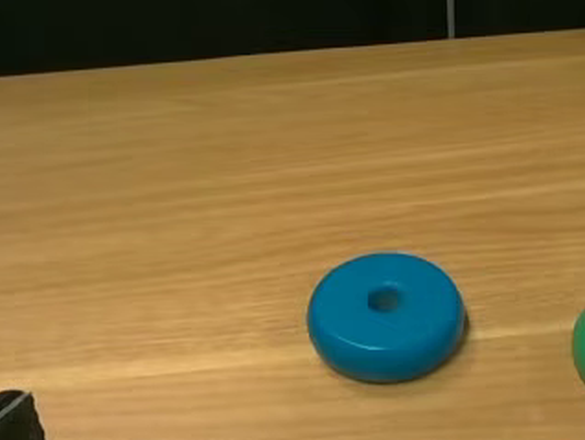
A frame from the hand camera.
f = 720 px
Need depth of the point at (x=534, y=177) from the camera.
Options: 16.0in | 26.9in | 9.5in
16.0in

Which object has the greater depth, the point at (x=17, y=439) or the point at (x=278, y=57)?
Options: the point at (x=17, y=439) | the point at (x=278, y=57)
the point at (x=278, y=57)

If I drew a straight line from the point at (x=435, y=186) to the point at (x=534, y=177), how long would it be?
Options: 4.3in | 2.3in
2.3in

Tell me how far it is between the point at (x=17, y=439) and the point at (x=219, y=398).
Options: 2.8in | 4.1in | 8.8in | 6.0in
8.8in

farther from camera: the point at (x=157, y=231) or the point at (x=219, y=398)?
Options: the point at (x=157, y=231) | the point at (x=219, y=398)
the point at (x=157, y=231)

Estimate how far from the lens the point at (x=435, y=186) is.
Options: 32.4in | 16.1in
16.1in

At what distance from the camera does the point at (x=359, y=32) appear?
Options: 42.1in | 26.6in
26.6in

Can you estimate how far the point at (x=278, y=57) is from the point at (x=359, y=32)?
Options: 4.8in | 13.5in | 22.7in | 8.0in
4.8in

